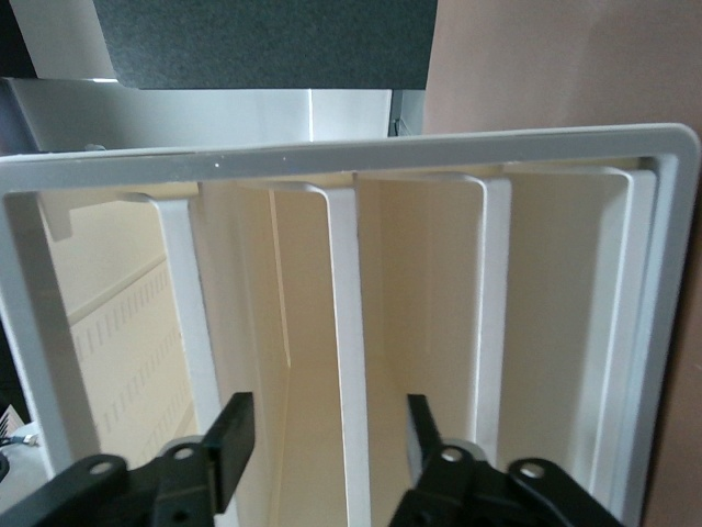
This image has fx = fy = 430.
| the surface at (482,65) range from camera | 42 cm |
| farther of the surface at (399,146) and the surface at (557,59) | the surface at (557,59) |
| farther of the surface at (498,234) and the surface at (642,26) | the surface at (642,26) |
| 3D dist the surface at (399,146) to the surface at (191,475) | 13 cm |
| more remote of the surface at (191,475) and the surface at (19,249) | the surface at (19,249) |
